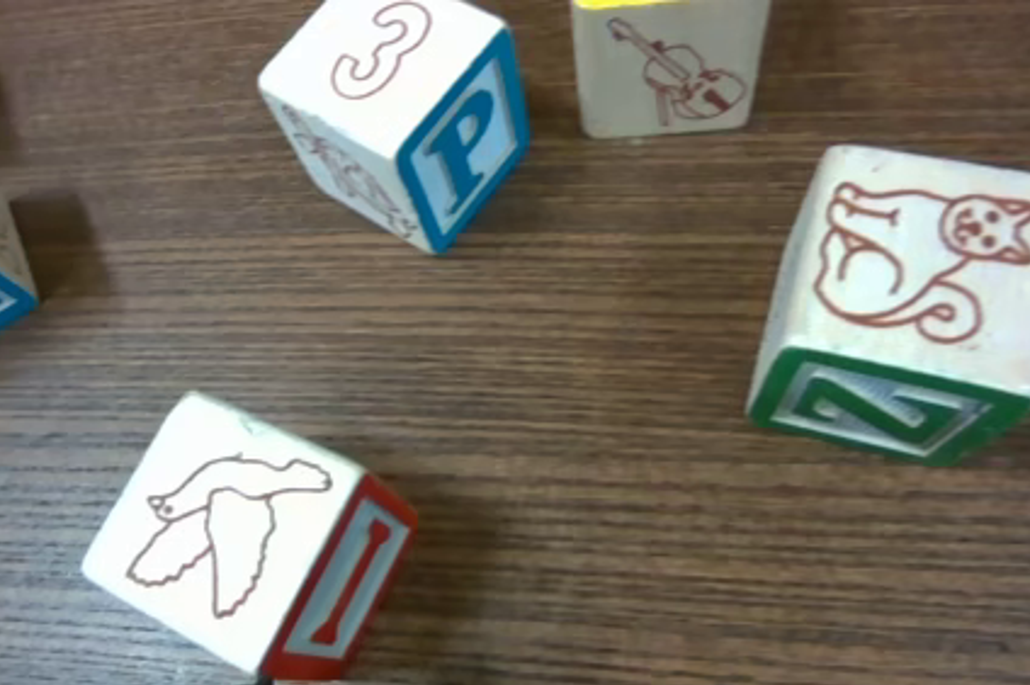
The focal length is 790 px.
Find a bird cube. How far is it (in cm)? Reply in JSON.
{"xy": [244, 535], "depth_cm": 10.2}
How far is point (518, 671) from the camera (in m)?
0.121
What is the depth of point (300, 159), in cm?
14.5
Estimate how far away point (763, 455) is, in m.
0.125
